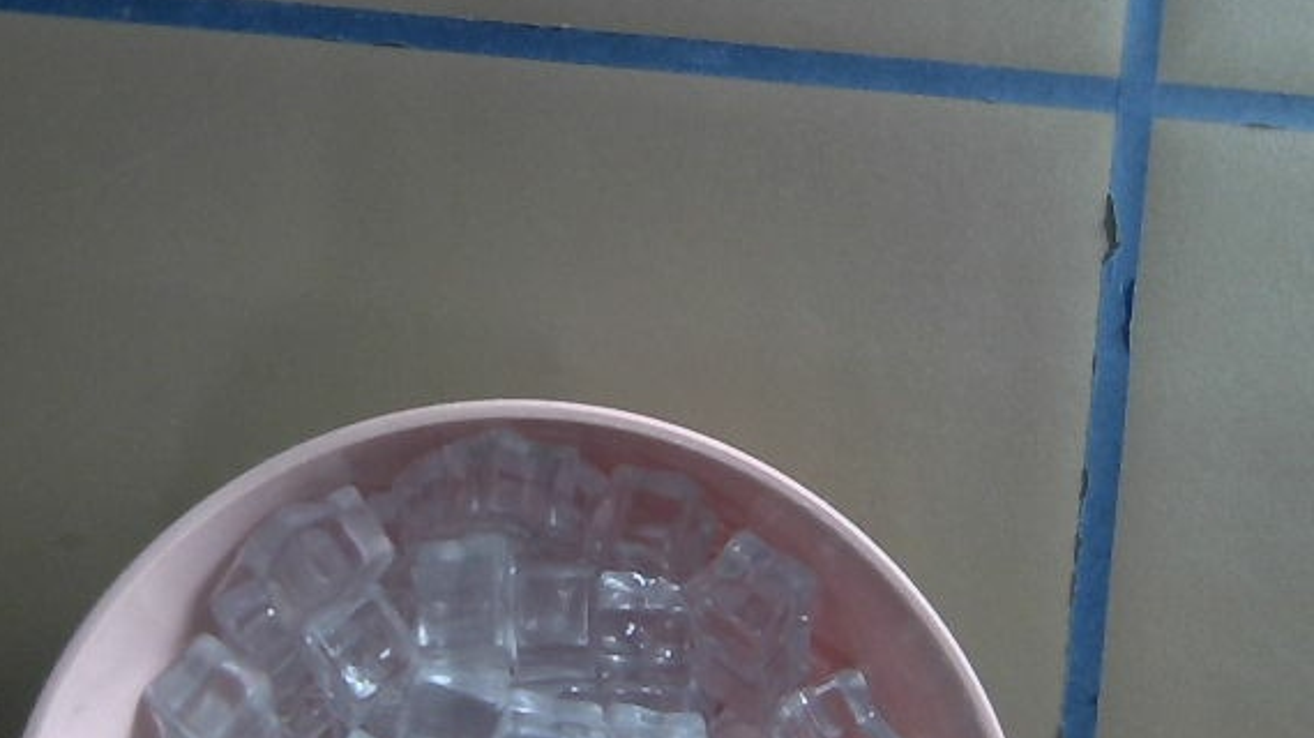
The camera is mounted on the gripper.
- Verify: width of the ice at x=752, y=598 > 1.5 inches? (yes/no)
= no
